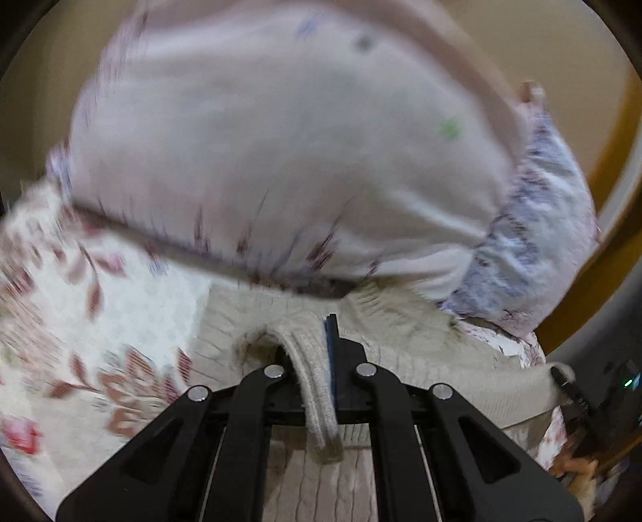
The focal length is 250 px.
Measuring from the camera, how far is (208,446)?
5.1 centimetres

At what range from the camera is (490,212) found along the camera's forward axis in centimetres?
25.4

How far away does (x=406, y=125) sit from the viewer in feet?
0.501

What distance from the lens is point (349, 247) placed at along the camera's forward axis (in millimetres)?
213

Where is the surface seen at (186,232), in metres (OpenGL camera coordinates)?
(-0.114, 0.026, -0.188)

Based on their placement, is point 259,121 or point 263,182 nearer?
point 259,121

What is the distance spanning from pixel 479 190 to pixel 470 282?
18.6 centimetres

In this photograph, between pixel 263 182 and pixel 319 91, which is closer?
pixel 319 91

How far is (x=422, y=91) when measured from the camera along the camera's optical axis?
141mm

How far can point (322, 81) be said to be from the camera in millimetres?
130

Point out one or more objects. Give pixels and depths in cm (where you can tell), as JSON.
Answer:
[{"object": "beige ribbed knit garment", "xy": [420, 334], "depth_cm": 28.9}, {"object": "large pale pink pillow", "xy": [280, 141], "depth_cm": 14.9}, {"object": "floral bedcover", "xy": [119, 304], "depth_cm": 15.4}, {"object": "blue-patterned pillow", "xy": [533, 240]}]

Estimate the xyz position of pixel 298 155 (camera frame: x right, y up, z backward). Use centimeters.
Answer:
(-1.4, 7.2, -15.6)

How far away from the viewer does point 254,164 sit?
6.13 inches

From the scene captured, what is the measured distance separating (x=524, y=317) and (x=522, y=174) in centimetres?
30.9

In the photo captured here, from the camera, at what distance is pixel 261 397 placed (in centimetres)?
6.6

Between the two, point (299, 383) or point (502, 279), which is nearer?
point (299, 383)

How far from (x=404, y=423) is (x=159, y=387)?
165 millimetres

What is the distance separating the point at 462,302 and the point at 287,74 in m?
0.394
